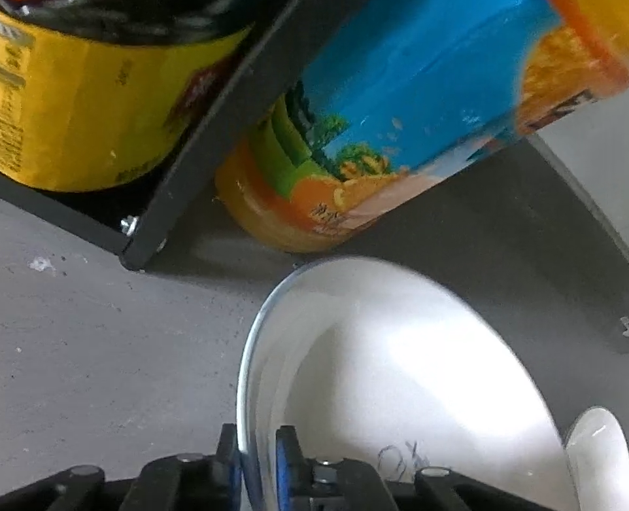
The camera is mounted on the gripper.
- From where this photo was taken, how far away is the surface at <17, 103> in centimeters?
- 10.9 cm.
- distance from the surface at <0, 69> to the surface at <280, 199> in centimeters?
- 11.0 cm.
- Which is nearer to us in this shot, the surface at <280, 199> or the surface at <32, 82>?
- The surface at <32, 82>.
